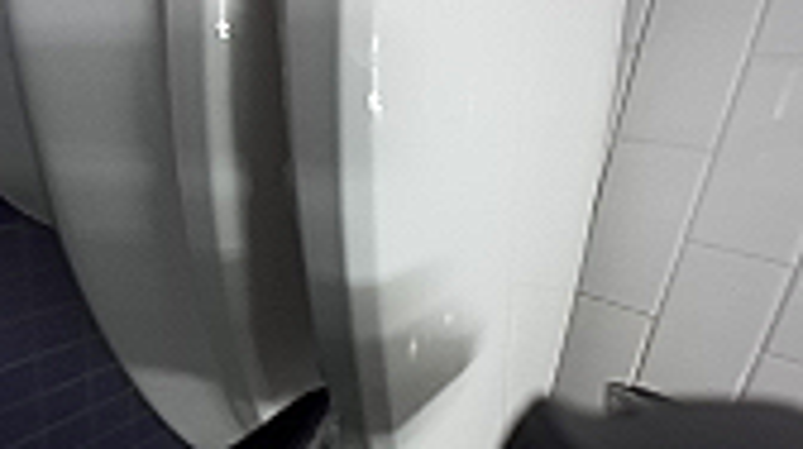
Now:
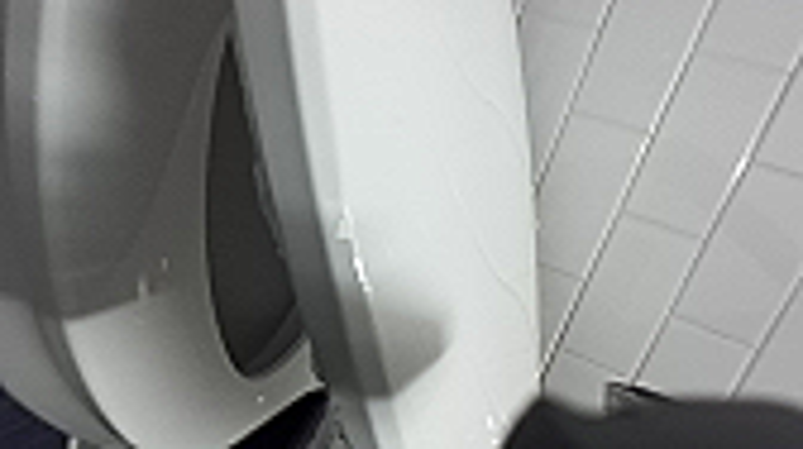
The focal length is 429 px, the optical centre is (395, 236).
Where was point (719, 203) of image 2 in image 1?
out of view
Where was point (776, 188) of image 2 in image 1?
out of view
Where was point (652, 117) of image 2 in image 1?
out of view
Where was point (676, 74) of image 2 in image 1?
out of view
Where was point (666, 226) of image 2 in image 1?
out of view
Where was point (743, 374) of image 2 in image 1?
out of view
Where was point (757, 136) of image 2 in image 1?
out of view
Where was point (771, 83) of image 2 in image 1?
out of view
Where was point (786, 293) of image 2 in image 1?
out of view
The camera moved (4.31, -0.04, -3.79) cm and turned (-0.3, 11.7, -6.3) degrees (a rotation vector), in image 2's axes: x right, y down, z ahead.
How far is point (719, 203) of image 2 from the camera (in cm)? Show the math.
Match in image 1: out of view, so can't triangulate
Estimated depth ≈ 45.2 cm
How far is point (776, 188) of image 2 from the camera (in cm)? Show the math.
Match in image 1: out of view, so can't triangulate
Estimated depth ≈ 43.3 cm
